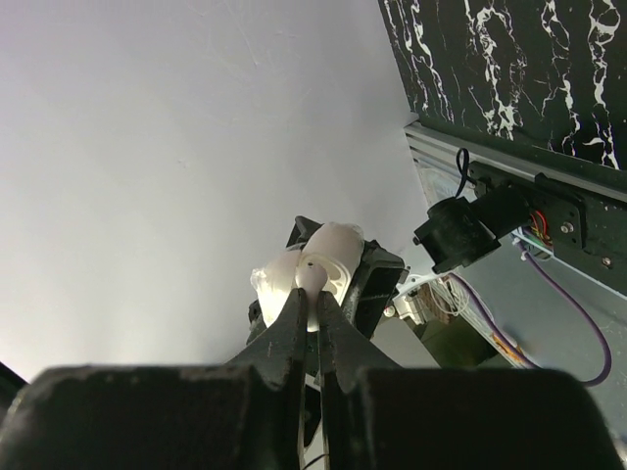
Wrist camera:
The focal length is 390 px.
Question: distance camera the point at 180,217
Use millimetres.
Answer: 722

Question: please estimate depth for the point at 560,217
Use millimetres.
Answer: 460

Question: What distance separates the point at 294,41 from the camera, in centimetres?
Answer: 63.7

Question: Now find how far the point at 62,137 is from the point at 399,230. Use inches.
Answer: 26.5

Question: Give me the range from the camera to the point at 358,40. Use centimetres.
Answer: 66.4

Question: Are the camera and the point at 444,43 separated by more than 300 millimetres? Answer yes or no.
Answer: yes

